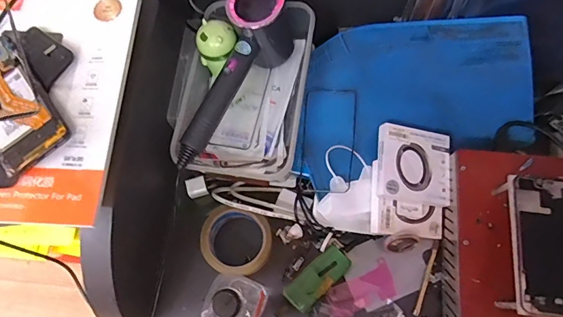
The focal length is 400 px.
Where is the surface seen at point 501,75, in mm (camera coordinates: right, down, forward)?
(298, -112, 536)

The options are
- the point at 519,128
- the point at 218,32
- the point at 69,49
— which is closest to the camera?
the point at 69,49

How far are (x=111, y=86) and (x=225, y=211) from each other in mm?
232

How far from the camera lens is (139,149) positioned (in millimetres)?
487

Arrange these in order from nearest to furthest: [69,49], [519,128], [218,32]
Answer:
1. [69,49]
2. [218,32]
3. [519,128]

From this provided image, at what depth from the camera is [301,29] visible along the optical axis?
1.885ft

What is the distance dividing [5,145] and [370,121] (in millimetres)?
446

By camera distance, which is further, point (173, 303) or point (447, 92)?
point (447, 92)

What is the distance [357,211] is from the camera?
0.561 meters

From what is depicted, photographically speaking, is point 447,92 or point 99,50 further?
point 447,92

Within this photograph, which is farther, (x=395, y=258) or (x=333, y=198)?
(x=395, y=258)

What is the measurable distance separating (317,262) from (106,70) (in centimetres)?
35.6

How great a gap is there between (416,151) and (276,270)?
26.2 centimetres

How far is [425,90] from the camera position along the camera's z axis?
620 mm

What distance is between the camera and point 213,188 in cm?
61.2

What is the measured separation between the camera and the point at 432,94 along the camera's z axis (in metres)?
0.621

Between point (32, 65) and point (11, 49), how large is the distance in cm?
3.2

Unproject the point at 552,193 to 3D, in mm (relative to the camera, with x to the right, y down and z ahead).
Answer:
(318, 41, 466)

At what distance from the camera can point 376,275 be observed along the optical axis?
1.859 ft

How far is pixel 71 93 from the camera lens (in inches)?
16.45

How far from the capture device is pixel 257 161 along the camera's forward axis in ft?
1.762

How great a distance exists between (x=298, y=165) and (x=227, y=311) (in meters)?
0.238

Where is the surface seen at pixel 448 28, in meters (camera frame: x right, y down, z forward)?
(0.211, -0.163, 0.500)
